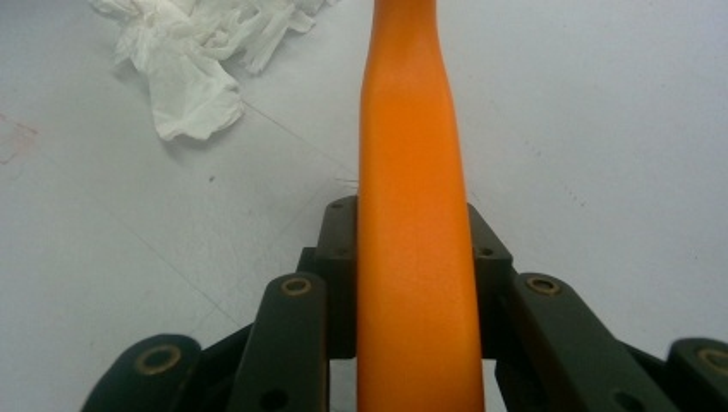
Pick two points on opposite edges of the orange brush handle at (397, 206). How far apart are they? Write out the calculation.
Physical size ≈ 2.3 cm
Edge pixels: (359, 206), (466, 206)
Apparent size = 466 − 359 = 107 px
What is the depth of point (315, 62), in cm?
23.1
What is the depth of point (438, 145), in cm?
8.5
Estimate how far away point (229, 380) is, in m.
0.065
